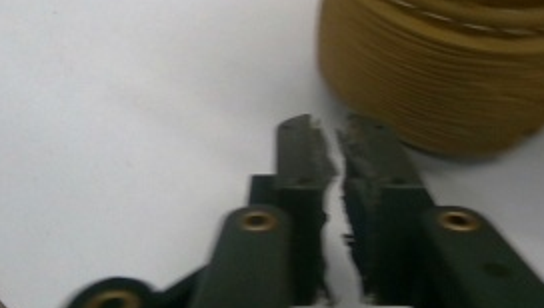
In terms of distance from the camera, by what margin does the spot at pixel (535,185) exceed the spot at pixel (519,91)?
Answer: Along the optical axis, the spot at pixel (535,185) lies beyond the spot at pixel (519,91) by 0.9 in.
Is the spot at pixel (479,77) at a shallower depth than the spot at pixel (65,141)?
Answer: Yes.
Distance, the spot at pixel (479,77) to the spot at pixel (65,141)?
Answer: The Euclidean distance from the spot at pixel (479,77) to the spot at pixel (65,141) measures 5.4 in.
